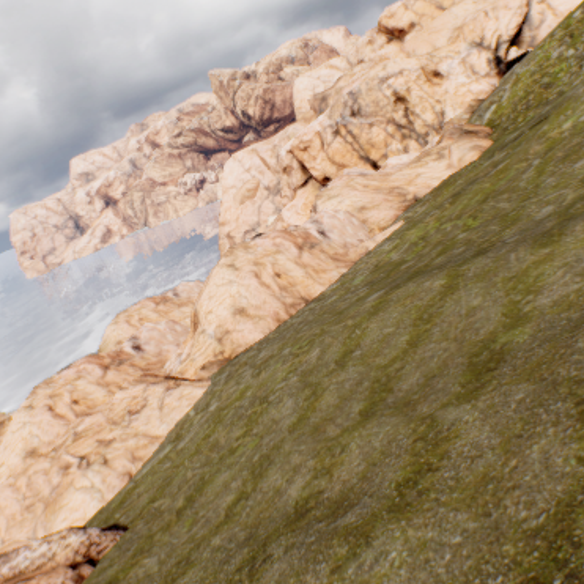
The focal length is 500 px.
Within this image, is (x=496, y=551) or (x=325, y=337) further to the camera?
(x=325, y=337)

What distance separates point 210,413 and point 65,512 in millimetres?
7500

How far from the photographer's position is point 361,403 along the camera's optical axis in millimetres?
14037

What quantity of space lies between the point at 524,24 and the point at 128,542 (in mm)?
72531

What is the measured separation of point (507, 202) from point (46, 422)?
28734 mm

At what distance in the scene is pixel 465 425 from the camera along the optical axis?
9.49 m

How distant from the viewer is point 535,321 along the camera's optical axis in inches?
475

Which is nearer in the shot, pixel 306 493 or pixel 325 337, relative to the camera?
pixel 306 493

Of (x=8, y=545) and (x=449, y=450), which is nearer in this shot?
(x=449, y=450)

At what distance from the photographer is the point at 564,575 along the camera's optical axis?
561 centimetres

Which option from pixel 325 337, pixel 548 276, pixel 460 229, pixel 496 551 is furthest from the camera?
pixel 460 229

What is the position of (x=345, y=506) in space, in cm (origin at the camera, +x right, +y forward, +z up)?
(92, 1000, -390)

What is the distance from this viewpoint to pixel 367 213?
4534 cm

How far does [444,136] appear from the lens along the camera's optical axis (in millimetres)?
52491

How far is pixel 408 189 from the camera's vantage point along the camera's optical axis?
46.8m

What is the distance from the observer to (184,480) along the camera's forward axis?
18.3 m

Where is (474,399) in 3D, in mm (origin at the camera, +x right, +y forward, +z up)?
(3391, 10202, -1952)

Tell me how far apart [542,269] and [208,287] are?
79.9 ft

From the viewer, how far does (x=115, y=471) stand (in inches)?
915

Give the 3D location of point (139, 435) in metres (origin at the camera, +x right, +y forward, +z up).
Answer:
(-7.68, 25.25, -6.94)

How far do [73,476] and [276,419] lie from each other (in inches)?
477

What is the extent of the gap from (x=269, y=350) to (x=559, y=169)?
52.1 ft

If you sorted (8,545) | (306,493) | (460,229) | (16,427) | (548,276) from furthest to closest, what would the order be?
1. (16,427)
2. (460,229)
3. (8,545)
4. (548,276)
5. (306,493)
